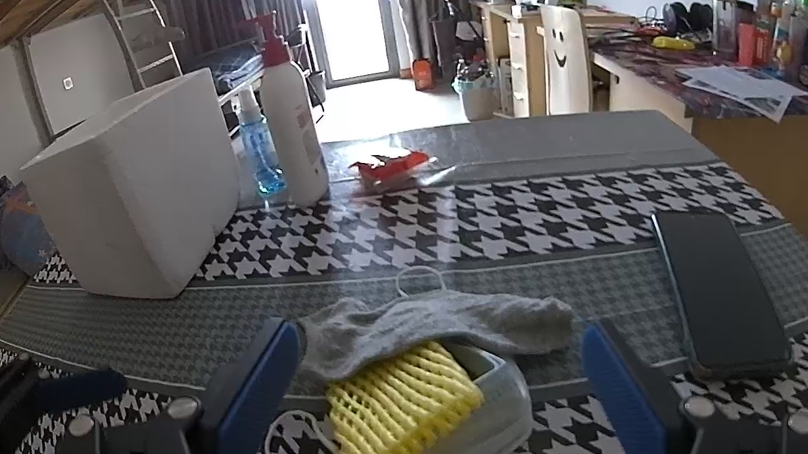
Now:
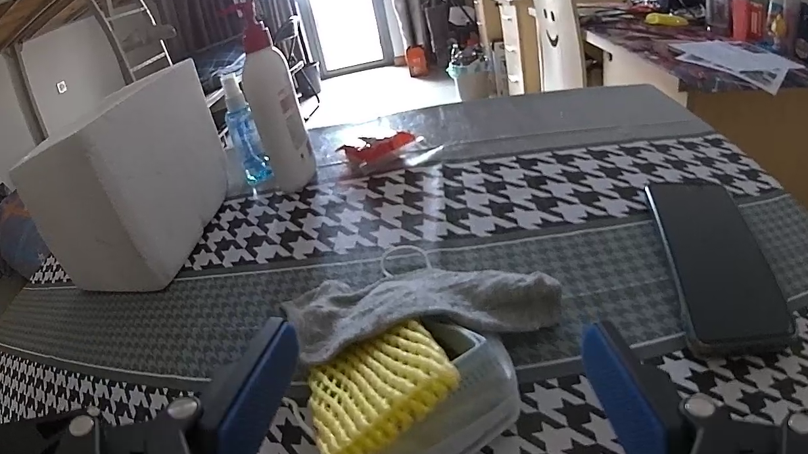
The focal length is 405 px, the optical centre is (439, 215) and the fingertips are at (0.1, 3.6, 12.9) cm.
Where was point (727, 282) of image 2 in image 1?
[728, 309]
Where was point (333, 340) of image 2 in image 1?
[352, 357]
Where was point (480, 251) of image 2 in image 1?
[493, 274]
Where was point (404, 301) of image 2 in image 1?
[424, 322]
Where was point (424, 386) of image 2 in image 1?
[449, 406]
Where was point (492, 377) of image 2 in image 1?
[508, 397]
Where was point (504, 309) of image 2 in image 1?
[518, 332]
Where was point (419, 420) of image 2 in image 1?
[442, 437]
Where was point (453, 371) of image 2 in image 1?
[477, 392]
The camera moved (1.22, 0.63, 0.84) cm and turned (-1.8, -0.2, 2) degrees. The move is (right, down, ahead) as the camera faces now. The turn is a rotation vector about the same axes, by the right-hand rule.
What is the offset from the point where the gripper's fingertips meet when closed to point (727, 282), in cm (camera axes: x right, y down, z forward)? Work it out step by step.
Match in image 1: (728, 309)
Lens distortion: too large to triangulate
Estimated depth ≈ 19.6 cm
Right of the camera ≈ 17.4 cm
Down from the camera ≈ 4.1 cm
Offset = (right, down, depth) − fingertips = (17.4, 4.1, 19.6) − (0.1, 3.6, 12.9) = (17.3, 0.5, 6.7) cm
Between the fingers? no
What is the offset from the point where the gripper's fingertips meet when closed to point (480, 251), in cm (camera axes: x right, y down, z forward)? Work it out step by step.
Match in image 1: (493, 274)
Lens distortion: small
Without the rotation = (493, 274) rotated by (1.8, 0.2, -2) degrees = (496, 259)
Parallax in x = 496 − 480 = 16 px
Pixels from centre = 496 − 439 = 57 px
Depth = (focal length × move right − pixels from centre × move ahead) / parallax = (405 × 1.22 − 57 × 0.84) / 16 = (494.1 − 47.88) / 16 = 446.22 / 16 = 27.9 cm
Right of the camera = (x − centre x) × depth / focal length = (480 − 439) × 27.9 / 405 = 2.8 cm
Down from the camera = (y − centre y) × depth / focal length = (251 − 215) × 27.9 / 405 = 2.5 cm
Offset = (right, down, depth) − fingertips = (2.8, 2.5, 27.9) − (0.1, 3.6, 12.9) = (2.7, -1.1, 15.0) cm
Between the fingers? no
